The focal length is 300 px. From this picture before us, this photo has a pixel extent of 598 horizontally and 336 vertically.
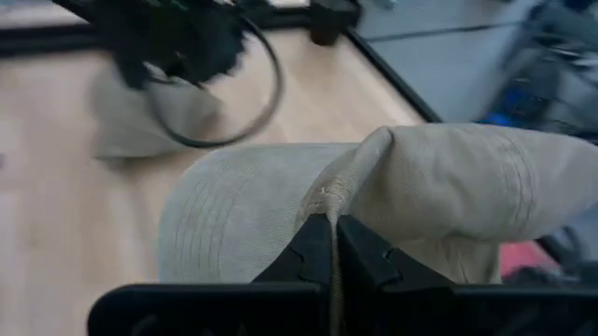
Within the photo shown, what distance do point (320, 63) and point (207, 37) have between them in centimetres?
46.1

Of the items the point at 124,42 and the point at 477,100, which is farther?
the point at 477,100

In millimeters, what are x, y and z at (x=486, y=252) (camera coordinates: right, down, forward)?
(95, 42, 153)

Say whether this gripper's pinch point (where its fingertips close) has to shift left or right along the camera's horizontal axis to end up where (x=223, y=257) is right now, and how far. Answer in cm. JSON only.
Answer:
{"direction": "left", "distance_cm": 4.4}

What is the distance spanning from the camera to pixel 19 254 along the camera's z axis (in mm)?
347

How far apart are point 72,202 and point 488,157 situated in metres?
0.469

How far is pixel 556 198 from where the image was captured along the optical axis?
13.5 centimetres

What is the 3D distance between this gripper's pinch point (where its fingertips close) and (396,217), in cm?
4.2

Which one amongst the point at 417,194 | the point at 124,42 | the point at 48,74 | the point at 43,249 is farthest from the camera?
the point at 48,74

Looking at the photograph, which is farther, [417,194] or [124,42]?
[124,42]

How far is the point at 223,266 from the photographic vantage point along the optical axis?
0.130m

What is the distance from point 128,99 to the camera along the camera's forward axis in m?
0.433

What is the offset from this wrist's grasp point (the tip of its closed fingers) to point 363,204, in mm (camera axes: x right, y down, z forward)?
(18, -3, 24)

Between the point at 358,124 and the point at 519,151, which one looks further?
the point at 358,124

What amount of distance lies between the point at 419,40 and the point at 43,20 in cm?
270.4

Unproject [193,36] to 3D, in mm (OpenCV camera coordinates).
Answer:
(-93, -117, 264)

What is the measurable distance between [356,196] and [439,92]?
93.43 inches

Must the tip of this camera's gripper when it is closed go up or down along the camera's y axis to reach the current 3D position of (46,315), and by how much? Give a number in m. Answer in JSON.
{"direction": "down", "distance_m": 0.136}

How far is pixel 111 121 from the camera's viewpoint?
0.404 m

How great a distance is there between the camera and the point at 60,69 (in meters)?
0.530

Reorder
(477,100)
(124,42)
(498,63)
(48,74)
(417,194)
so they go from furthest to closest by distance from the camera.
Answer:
(498,63) > (477,100) > (48,74) > (124,42) > (417,194)

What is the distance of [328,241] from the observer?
7.9cm

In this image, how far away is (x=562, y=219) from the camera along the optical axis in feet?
0.451

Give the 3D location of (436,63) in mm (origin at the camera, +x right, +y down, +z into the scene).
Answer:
(1116, -860, 2436)

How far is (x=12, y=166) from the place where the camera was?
407 mm

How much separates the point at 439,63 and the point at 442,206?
106.33 inches

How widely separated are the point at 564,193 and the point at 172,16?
0.867ft
